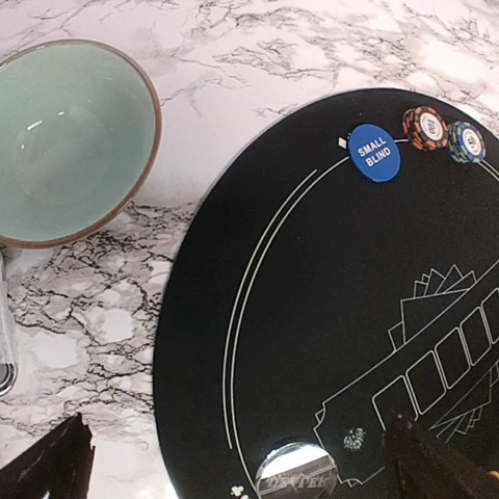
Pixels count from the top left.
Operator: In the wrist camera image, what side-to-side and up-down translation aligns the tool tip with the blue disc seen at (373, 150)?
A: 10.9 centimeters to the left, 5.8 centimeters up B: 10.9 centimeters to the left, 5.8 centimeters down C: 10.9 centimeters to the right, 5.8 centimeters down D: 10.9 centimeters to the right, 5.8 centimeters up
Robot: D
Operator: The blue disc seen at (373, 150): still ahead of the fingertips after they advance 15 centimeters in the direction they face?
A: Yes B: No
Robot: A
